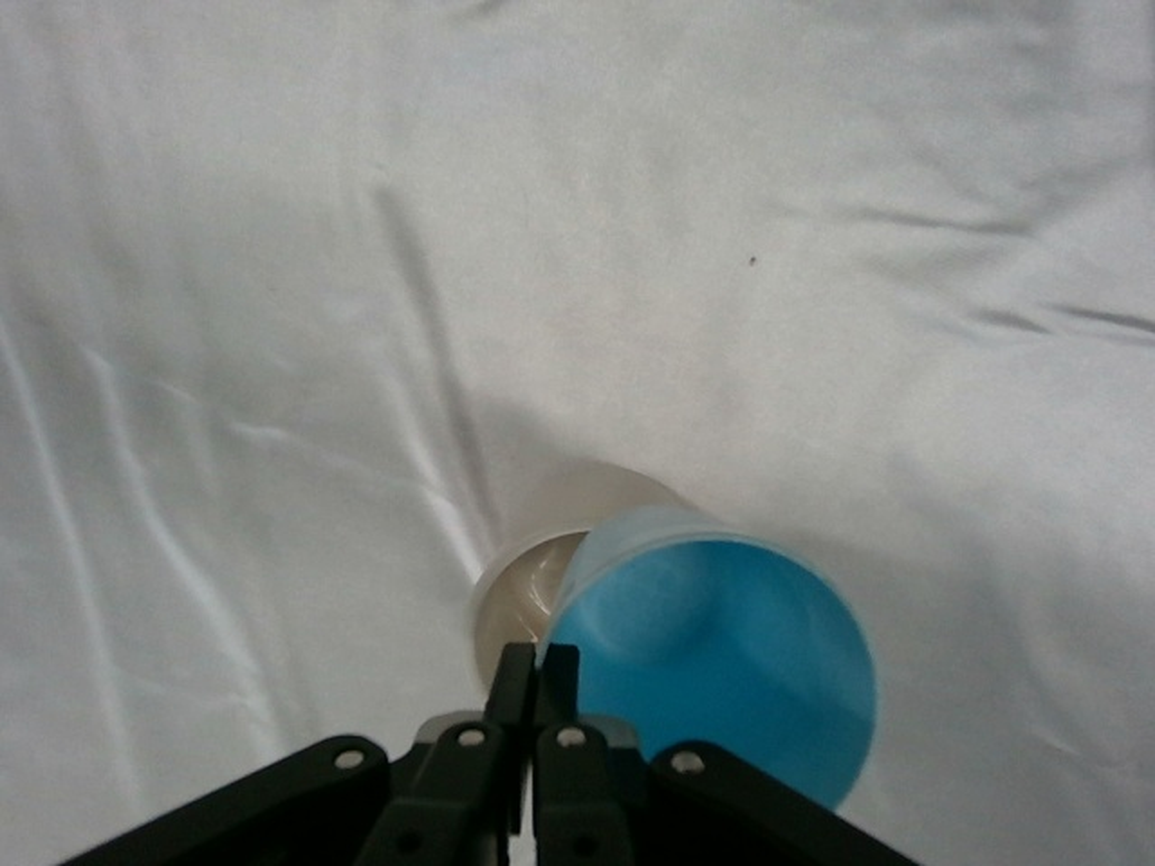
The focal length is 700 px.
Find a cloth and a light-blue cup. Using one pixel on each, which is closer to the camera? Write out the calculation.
Cloth: pixel (354, 266), depth ≈ 29.7 cm
Light-blue cup: pixel (711, 639), depth ≈ 22.7 cm
Comparison: 22.7 < 29.7
Closer to the camera: light-blue cup
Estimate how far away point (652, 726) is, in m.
0.21
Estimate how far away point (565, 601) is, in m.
0.17
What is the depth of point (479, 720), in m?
0.12
